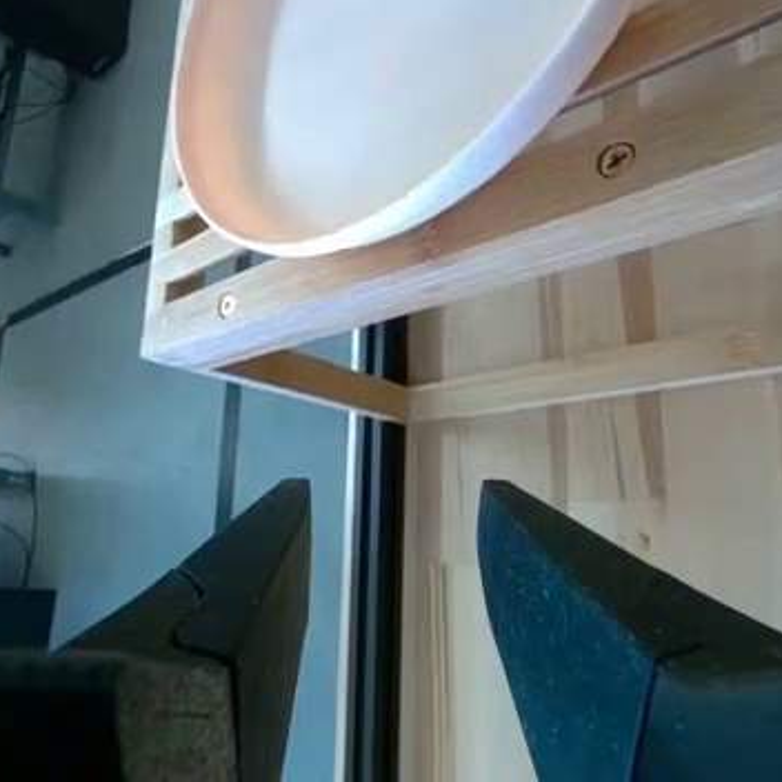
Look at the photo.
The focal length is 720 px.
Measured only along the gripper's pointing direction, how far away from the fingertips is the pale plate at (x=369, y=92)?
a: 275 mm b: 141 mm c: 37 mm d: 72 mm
b
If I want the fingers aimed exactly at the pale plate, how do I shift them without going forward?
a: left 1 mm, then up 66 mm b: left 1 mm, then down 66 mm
a
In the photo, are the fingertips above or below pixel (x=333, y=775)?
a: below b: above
b
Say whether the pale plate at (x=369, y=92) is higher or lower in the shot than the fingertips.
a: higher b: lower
a
